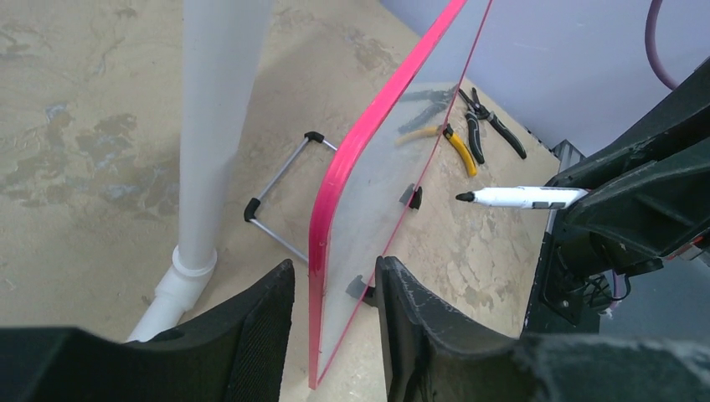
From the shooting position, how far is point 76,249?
0.297 meters

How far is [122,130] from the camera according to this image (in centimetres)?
35.9

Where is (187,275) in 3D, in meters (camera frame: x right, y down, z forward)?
(-0.137, 0.057, 0.282)

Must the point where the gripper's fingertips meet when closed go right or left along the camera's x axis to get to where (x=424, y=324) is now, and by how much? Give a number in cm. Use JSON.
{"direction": "right", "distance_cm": 2.2}

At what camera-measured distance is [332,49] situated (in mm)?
560

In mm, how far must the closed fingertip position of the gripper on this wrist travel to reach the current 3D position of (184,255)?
169

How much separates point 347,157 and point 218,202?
0.127 m

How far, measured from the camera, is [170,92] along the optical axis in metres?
0.402

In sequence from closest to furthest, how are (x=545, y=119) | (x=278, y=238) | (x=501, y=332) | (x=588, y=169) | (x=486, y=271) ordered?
(x=588, y=169), (x=278, y=238), (x=501, y=332), (x=486, y=271), (x=545, y=119)

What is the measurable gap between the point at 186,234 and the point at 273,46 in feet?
1.191

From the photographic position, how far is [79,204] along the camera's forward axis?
0.312 metres

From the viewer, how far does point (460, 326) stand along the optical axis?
7.8 cm

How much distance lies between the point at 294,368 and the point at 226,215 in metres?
0.163

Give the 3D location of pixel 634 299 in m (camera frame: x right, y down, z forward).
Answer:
(0.462, 0.161, 0.600)

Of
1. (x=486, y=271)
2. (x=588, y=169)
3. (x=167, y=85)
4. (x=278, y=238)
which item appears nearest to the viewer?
(x=588, y=169)

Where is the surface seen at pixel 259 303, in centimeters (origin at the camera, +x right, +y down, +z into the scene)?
(-2.6, 2.6, 9.3)

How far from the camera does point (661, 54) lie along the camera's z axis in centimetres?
57.9

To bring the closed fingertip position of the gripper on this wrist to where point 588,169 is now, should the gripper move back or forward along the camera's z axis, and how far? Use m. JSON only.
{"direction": "forward", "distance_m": 0.030}

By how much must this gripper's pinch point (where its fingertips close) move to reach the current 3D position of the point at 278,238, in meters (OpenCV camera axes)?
(-0.078, 0.011, 0.227)

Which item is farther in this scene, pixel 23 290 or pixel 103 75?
pixel 103 75

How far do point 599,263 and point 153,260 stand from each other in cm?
56.0

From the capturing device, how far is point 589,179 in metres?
0.180

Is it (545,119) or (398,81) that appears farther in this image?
(545,119)

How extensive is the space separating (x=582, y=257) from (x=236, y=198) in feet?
1.599

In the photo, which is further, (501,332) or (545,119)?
(545,119)

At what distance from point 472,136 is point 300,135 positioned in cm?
30.6

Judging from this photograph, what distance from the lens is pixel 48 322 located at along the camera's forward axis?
269 mm
